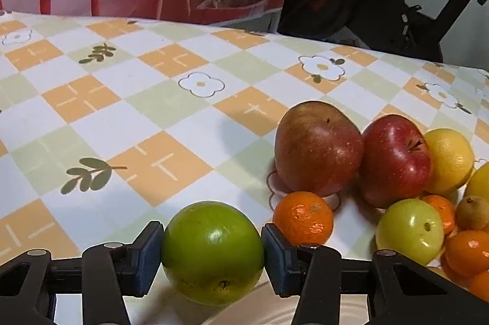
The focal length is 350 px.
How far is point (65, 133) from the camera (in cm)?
25.6
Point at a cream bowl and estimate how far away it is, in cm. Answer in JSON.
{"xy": [244, 317], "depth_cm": 14.9}
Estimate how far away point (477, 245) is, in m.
0.179
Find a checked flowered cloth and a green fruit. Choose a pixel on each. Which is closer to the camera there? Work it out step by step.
Checked flowered cloth: at (124, 113), depth ≈ 28.2 cm
Green fruit: at (212, 252), depth ≈ 12.9 cm
Compare the depths: 12.9 < 28.2
Answer: green fruit
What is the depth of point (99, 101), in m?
0.289
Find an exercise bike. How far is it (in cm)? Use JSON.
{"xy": [380, 16], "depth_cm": 109.4}
